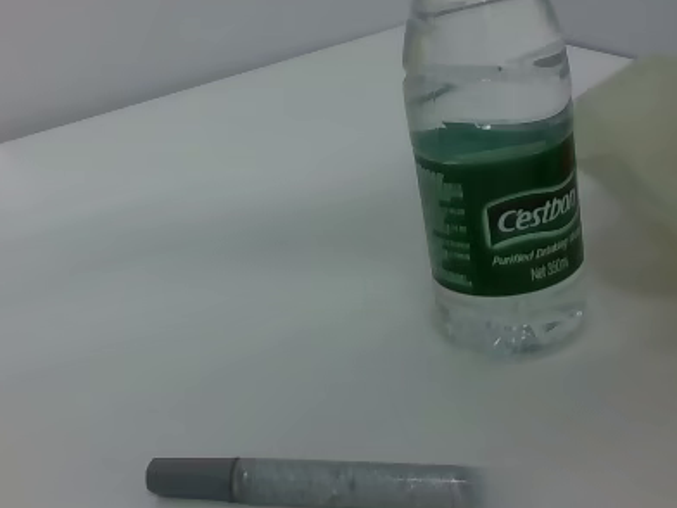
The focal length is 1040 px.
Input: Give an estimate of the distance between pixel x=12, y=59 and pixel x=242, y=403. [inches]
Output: Just about 19.8 inches.
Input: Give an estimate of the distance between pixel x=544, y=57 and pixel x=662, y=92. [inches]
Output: Just about 7.0 inches.
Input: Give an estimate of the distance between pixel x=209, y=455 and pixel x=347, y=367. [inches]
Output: Just about 2.8 inches.
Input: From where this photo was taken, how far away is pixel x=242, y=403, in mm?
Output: It's about 419 millimetres away.
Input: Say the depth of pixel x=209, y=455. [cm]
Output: It's 39.1 centimetres away.
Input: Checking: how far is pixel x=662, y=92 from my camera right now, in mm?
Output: 520 millimetres.
